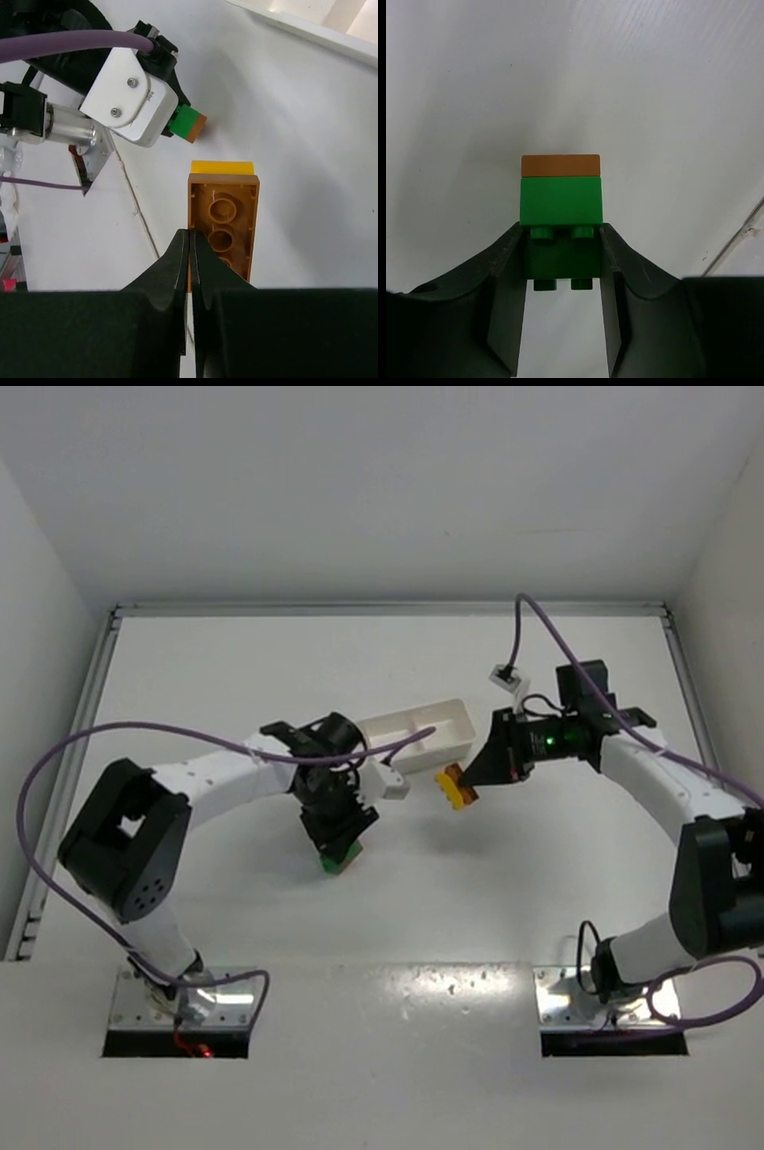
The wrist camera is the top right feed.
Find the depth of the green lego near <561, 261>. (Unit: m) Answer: around 0.128 m
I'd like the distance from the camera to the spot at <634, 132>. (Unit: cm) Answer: around 17.1 cm
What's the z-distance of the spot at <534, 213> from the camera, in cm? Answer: around 12.2 cm
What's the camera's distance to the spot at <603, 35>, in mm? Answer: around 141 mm
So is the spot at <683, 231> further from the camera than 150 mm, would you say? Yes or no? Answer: yes
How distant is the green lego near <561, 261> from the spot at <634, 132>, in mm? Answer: around 84 mm
